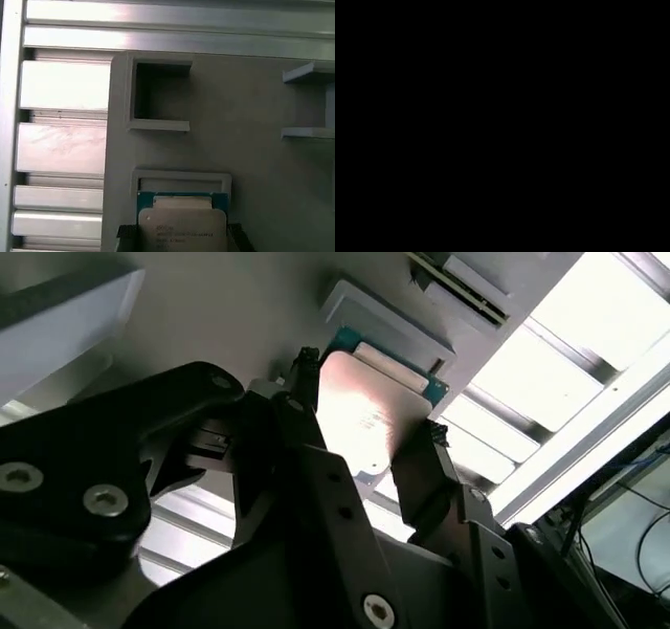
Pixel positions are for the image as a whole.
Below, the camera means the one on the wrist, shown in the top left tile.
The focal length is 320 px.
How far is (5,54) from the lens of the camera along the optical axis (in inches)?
7.96

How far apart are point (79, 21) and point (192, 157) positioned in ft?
0.37

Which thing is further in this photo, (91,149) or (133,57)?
(91,149)

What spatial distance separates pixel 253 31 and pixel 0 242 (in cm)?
21.1

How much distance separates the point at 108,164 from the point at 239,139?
0.268 ft

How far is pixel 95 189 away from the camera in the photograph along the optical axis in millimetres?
204

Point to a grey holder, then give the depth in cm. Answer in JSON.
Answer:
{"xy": [222, 178], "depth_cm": 18.7}

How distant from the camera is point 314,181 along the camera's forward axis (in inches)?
7.88

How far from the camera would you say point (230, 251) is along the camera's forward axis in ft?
0.48

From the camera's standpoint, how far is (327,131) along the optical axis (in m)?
0.16

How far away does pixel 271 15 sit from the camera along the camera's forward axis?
0.21 meters

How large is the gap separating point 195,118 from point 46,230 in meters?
0.12

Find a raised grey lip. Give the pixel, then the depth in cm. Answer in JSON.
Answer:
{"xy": [182, 179], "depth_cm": 18.8}

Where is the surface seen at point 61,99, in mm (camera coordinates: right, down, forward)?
(-68, -17, 204)

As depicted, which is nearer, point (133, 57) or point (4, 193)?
point (133, 57)

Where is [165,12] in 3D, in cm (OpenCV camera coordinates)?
(-0.1, -7.4, 20.5)

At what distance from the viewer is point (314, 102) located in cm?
20.0

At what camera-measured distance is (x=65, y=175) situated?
0.20m

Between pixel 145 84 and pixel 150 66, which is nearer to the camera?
pixel 150 66
